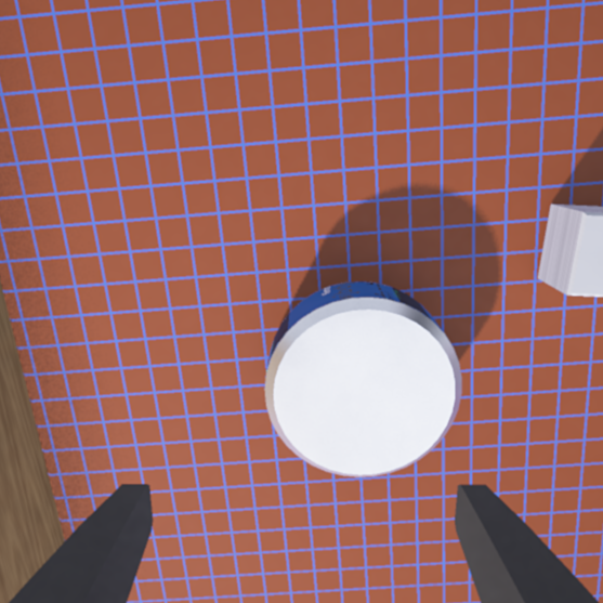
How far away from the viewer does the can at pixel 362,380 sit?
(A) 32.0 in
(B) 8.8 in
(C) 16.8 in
B
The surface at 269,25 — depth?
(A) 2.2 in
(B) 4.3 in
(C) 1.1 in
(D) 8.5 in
D
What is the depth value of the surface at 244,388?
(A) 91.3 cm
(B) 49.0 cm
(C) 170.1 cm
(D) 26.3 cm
D
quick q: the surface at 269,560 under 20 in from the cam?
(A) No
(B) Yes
B
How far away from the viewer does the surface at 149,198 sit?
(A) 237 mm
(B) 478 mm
A
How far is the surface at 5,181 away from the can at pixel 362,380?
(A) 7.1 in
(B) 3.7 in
A
